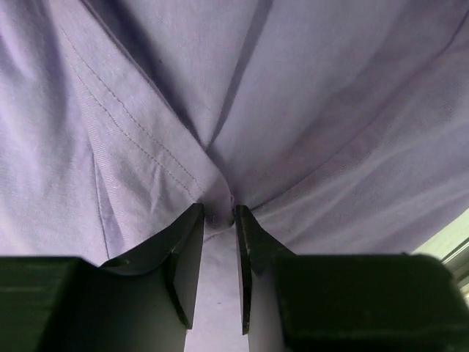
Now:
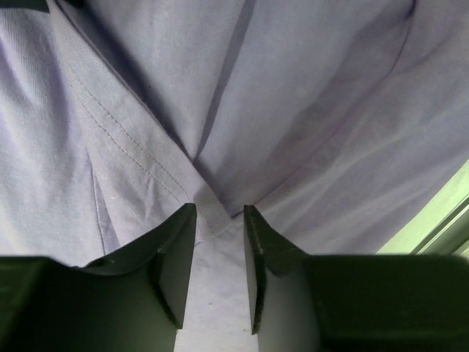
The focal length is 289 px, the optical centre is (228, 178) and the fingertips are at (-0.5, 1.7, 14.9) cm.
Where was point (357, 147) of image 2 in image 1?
[401, 138]
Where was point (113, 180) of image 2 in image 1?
[115, 167]
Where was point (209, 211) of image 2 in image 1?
[221, 205]
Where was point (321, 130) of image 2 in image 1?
[355, 117]
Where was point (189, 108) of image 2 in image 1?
[205, 87]
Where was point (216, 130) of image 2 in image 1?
[234, 113]
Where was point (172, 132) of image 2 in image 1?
[183, 115]
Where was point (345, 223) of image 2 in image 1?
[373, 223]
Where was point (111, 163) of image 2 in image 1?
[113, 148]
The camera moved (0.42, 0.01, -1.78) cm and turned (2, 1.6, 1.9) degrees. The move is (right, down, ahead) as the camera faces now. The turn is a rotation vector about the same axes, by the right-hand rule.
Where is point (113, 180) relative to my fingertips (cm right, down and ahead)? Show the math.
In image 1: (115, 167)
Lens distortion: small
With the camera's turn undone = (115, 167) rotated by (-2, -1.6, -1.9) degrees = (106, 181)
Parallax in x = 106 - 113 = -7 px, too small to triangulate
Depth ≈ 14.4 cm
Right of the camera = (x - centre x) · depth / focal length = (113 - 228) · 14.4 / 289 = -5.7 cm
Down from the camera = (y - centre y) · depth / focal length = (180 - 178) · 14.4 / 289 = 0.1 cm
Offset = (right, down, depth) - fingertips = (-5.7, 0.1, 14.4) - (-0.5, 1.7, 14.9) = (-5.2, -1.6, -0.5) cm
Is that point where the fingertips would close? no
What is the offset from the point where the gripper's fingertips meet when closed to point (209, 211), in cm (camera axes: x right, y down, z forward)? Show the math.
In image 1: (221, 205)
Lens distortion: small
With the camera's turn undone = (221, 205) rotated by (-2, -1.6, -1.9) degrees = (214, 216)
Parallax in x = 214 - 209 = 5 px, too small to triangulate
Depth ≈ 16.0 cm
Right of the camera = (x - centre x) · depth / focal length = (209 - 228) · 16.0 / 289 = -1.1 cm
Down from the camera = (y - centre y) · depth / focal length = (211 - 178) · 16.0 / 289 = 1.8 cm
Offset = (right, down, depth) - fingertips = (-1.1, 1.8, 16.0) - (-0.5, 1.7, 14.9) = (-0.6, 0.1, 1.1) cm
Is that point where the fingertips would close? maybe
